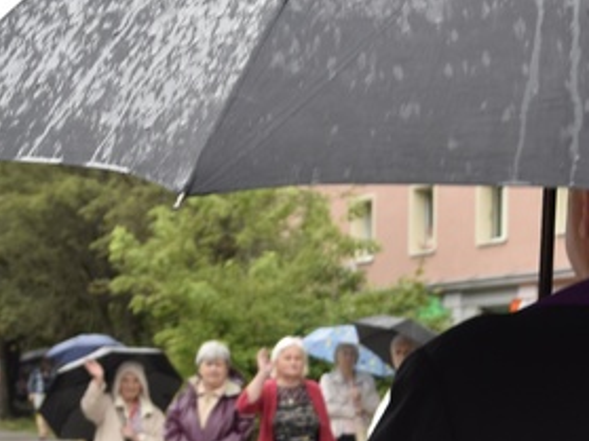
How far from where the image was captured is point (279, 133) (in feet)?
7.59

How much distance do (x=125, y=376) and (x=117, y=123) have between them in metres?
11.8

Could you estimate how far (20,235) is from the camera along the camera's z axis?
38.8 meters

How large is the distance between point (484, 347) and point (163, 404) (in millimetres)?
13454

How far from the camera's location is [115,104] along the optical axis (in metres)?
2.62

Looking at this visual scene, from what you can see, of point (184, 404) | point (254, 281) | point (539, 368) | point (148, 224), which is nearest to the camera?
point (539, 368)

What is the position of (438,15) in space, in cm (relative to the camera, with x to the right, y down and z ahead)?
(17, -24, 238)

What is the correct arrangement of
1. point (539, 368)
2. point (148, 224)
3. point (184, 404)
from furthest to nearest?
point (148, 224) → point (184, 404) → point (539, 368)

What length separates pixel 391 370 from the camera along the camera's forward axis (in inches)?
718

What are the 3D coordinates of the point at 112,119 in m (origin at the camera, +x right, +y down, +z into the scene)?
(-0.23, -0.13, 2.60)

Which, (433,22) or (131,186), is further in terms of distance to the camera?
(131,186)

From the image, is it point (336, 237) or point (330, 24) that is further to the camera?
point (336, 237)

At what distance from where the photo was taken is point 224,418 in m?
12.9

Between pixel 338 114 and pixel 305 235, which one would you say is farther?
pixel 305 235

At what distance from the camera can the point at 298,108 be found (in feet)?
7.62

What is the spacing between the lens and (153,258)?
31.0m

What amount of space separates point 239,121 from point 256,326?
27.1 meters

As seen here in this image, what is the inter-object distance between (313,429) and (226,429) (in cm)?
63

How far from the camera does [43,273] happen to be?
129ft

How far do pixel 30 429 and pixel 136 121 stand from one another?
4393cm

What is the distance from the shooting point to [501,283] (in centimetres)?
4125

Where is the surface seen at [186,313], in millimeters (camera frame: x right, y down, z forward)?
(-1609, 1392, 30265)

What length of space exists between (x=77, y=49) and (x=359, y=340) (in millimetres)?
13523
